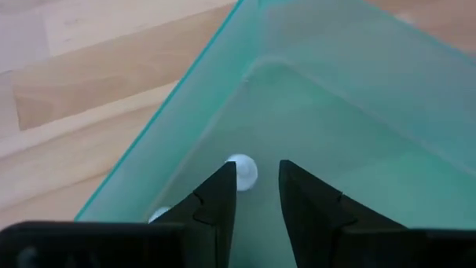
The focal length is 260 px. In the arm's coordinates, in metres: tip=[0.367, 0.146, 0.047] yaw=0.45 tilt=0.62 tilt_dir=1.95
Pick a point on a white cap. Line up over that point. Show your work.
White cap: at (244, 162)
Spot straight below the gripper: (239, 181)
Offset right in the image ~ 0.003 m
Offset up in the image ~ 0.013 m
Image right, in the arm's axes = (cos(yaw), sin(yaw)) = (cos(0.45), sin(0.45)) = (0.900, 0.435)
Image up, in the arm's axes = (-sin(yaw), cos(yaw)) = (-0.435, 0.900)
Move = offset right * image right + offset up * image up = 0.003 * (0.900, 0.435) + 0.013 * (-0.435, 0.900) = (-0.003, 0.013) m
Goal = tip + move = (0.367, 0.146) + (-0.003, 0.013) = (0.364, 0.159) m
Length of the move = sqrt((-0.003)**2 + 0.013**2) = 0.013 m
Already lined up (within 0.02 m)? 0.013 < 0.02, so yes
